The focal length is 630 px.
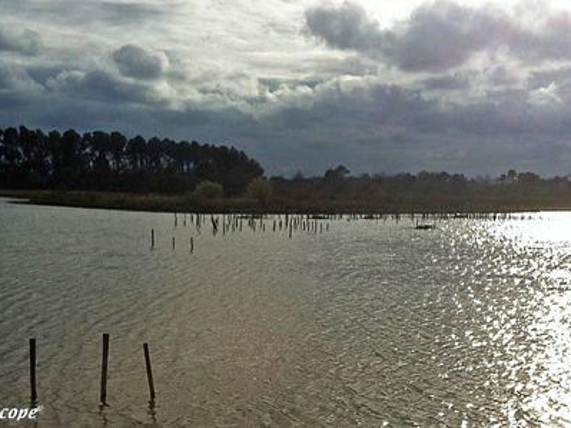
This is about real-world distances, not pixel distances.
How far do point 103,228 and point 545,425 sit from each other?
62.0 meters

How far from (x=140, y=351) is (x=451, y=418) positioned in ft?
32.4

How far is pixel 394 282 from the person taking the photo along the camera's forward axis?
124 feet

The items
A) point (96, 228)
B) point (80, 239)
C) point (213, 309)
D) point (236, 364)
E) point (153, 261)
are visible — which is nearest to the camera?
point (236, 364)

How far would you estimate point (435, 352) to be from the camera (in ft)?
70.5

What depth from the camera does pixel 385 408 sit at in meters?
16.0

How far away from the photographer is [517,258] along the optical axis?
54773 millimetres

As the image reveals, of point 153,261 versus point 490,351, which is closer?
point 490,351

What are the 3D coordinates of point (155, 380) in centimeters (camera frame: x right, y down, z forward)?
(-360, 459, 1753)

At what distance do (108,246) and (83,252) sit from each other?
481 centimetres

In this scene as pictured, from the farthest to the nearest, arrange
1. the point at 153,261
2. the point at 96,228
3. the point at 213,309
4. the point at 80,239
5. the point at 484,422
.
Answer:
the point at 96,228, the point at 80,239, the point at 153,261, the point at 213,309, the point at 484,422

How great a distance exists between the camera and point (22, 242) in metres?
52.9

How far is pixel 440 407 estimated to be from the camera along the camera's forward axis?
1624cm

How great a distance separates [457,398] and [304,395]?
4.08 meters

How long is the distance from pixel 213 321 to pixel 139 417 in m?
10.7

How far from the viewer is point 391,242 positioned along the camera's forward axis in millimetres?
65137

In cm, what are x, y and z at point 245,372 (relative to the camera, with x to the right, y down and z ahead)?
(-118, 467, 1864)

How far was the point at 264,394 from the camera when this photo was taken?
16.8 m

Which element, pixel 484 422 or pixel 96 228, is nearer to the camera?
pixel 484 422

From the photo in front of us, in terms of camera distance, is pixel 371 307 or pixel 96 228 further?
pixel 96 228

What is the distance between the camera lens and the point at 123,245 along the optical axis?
178ft

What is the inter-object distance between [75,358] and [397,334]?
38.2 ft

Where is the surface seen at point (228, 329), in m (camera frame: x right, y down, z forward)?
(-2.18, 4.42, 24.15)
